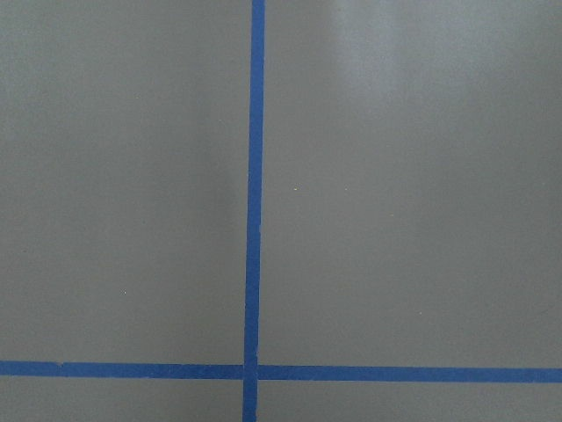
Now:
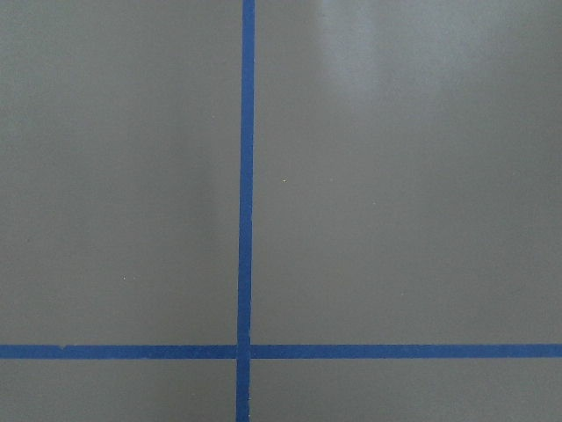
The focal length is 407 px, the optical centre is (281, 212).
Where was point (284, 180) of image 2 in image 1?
[295, 189]
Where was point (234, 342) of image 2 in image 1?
[241, 362]
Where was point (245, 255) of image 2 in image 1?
[253, 269]
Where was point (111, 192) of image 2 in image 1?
[110, 201]
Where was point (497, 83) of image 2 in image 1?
[527, 84]
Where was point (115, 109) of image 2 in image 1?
[115, 111]
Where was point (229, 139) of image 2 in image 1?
[237, 144]
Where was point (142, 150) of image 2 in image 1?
[144, 156]
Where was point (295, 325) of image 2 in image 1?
[306, 345]
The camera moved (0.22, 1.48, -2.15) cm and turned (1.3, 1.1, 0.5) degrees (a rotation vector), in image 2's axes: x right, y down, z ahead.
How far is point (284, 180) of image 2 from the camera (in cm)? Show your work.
Same point in image 1: (295, 189)
Lens distortion: small
Without the rotation = (295, 189) rotated by (-1.3, -1.1, -0.5) degrees = (287, 198)
Parallax in y = 198 - 180 = 18 px
Pixels from centre = 198 - 212 = -14 px
Depth = (focal length × move down - pixels from centre × move ahead) / parallax = (407 × 1.48 - (-14) × (-2.15)) / 18 = (602.36 - 30.1) / 18 = 572.26 / 18 = 31.8 cm
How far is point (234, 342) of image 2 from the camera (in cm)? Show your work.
Same point in image 1: (241, 362)
Lens distortion: small
Without the rotation = (241, 362) rotated by (-1.3, -1.1, -0.5) degrees = (234, 373)
Parallax in y = 373 - 342 = 31 px
Pixels from centre = 373 - 212 = 161 px
Depth = (focal length × move down - pixels from centre × move ahead) / parallax = (407 × 1.48 - 161 × (-2.15)) / 31 = (602.36 - (-346.15)) / 31 = 948.51 / 31 = 30.6 cm
